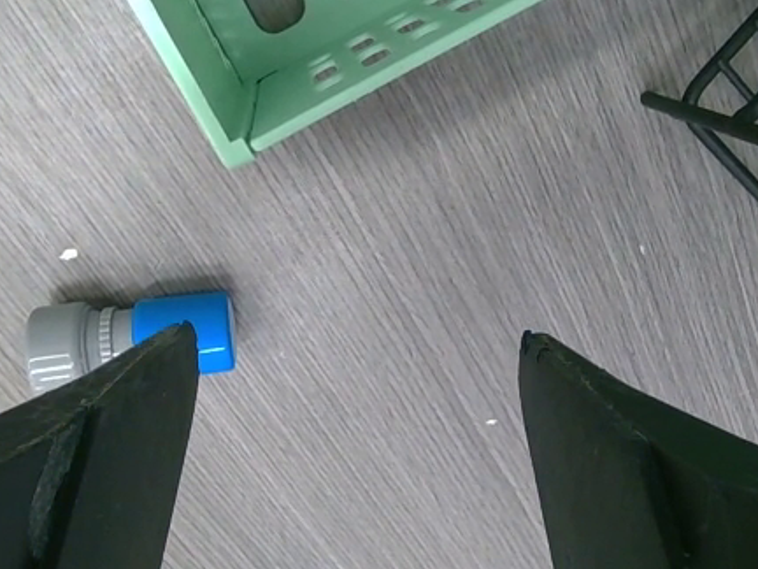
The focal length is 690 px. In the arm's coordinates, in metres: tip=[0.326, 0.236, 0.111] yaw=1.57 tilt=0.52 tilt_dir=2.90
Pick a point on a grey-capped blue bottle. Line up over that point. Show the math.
Grey-capped blue bottle: pixel (76, 338)
Where the gripper would land: (324, 215)
Gap right in the picture ≈ -0.081 m
Gap up in the picture ≈ -0.030 m
Picture right, in the arm's axes = (cos(yaw), sin(yaw)) = (cos(1.57), sin(1.57)) = (0.001, 1.000)
Picture up, in the arm's axes = (-sin(yaw), cos(yaw)) = (-1.000, 0.001)
Move = gap right · picture right + gap up · picture up = -0.081 · (0.001, 1.000) + (-0.030) · (-1.000, 0.001) = (0.030, -0.081) m
Goal = tip + move = (0.326, 0.236) + (0.030, -0.081) = (0.356, 0.155) m
Distance to move = √(0.030² + (-0.081)²) = 0.086 m
Lined up already (within 0.02 m)? 0.086 ≥ 0.02, so no
